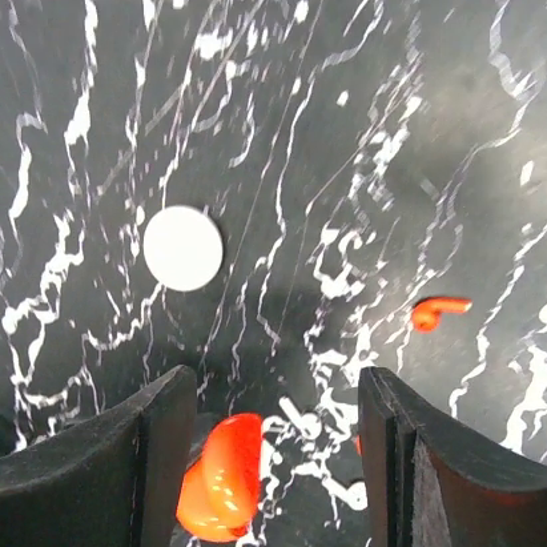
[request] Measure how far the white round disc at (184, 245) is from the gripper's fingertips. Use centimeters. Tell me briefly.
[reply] About 18.7 centimeters.
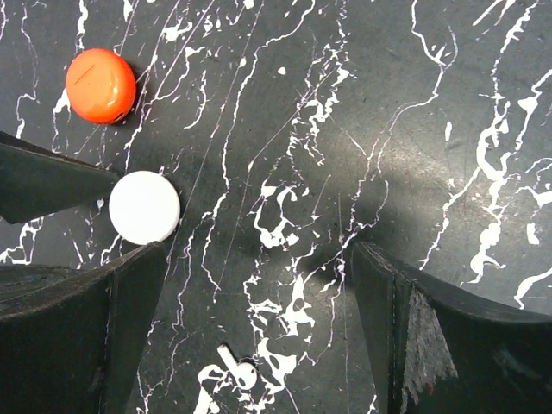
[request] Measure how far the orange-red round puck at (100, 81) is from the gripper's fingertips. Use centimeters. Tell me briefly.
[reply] About 16.2 centimeters.
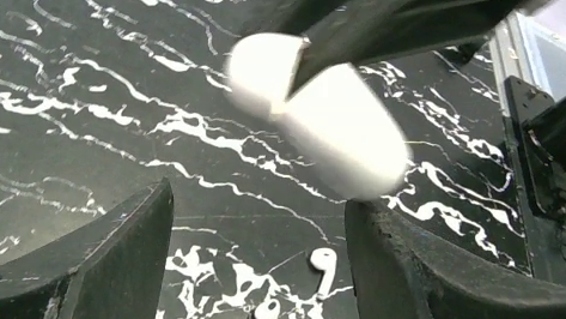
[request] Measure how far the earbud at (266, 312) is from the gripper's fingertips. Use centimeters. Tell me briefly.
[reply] About 15.0 centimeters.
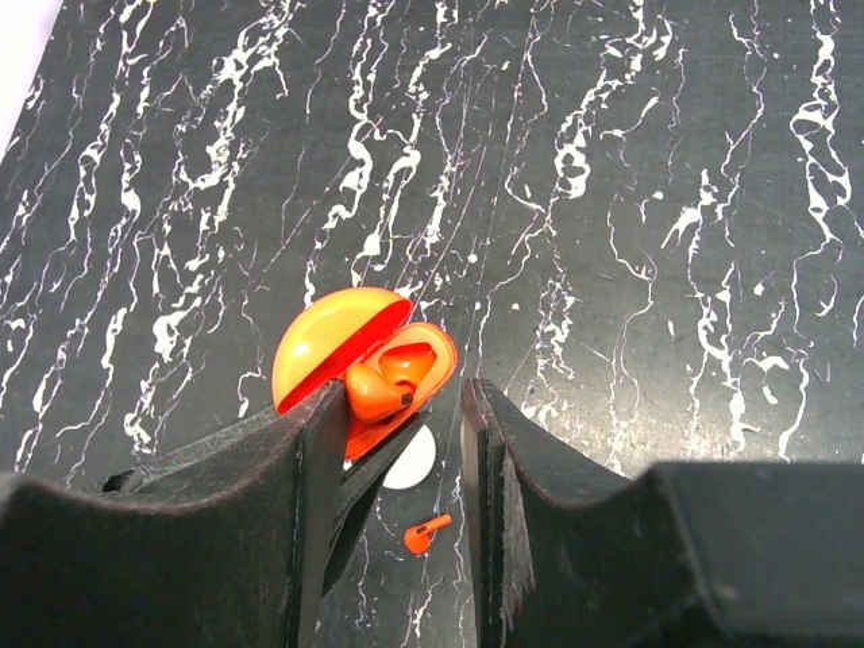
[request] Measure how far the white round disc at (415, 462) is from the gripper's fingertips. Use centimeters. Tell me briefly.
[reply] About 21.3 centimeters.
